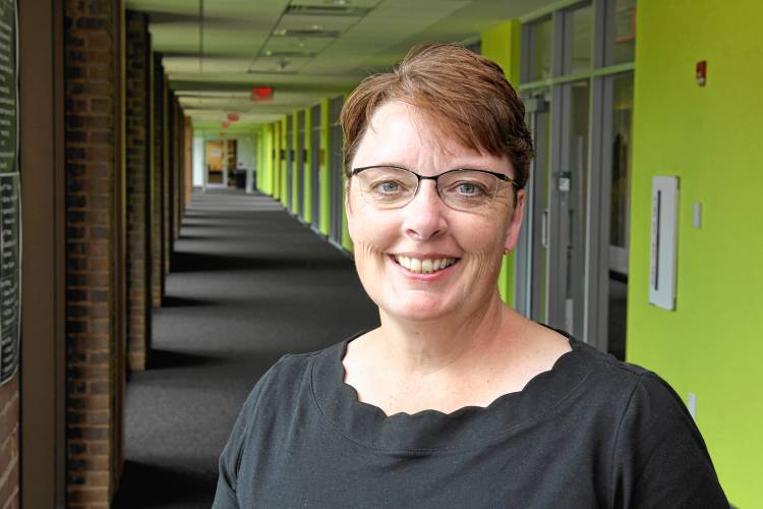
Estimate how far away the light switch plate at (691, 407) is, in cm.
548.4
